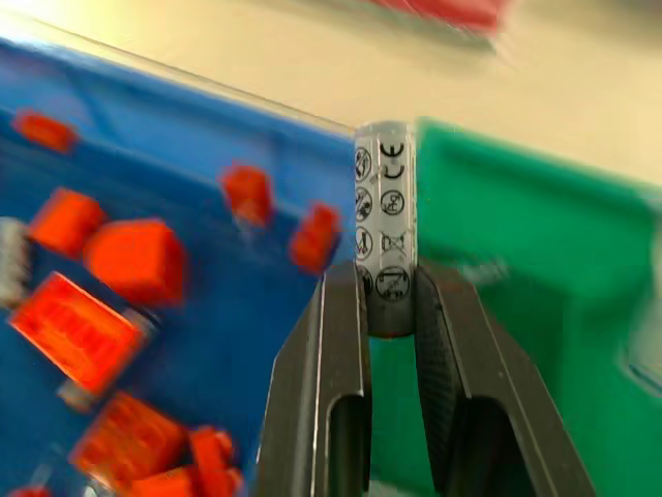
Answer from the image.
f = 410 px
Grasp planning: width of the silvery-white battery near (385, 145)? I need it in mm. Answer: 13
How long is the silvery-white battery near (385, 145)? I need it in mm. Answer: 47
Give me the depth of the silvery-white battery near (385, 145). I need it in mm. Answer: 90
